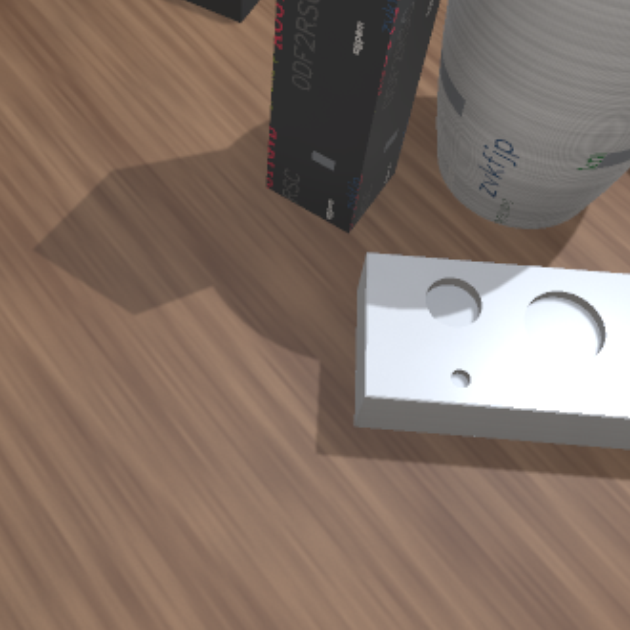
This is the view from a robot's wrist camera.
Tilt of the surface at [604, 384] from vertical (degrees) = 90
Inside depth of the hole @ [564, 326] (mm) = 4
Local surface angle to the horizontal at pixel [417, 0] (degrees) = 90
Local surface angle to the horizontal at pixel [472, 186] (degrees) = 78
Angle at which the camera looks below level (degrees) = 61
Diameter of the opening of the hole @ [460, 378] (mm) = 6
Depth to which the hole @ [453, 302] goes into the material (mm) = 5
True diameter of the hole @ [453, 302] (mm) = 18
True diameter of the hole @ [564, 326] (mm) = 26
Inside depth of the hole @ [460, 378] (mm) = 3
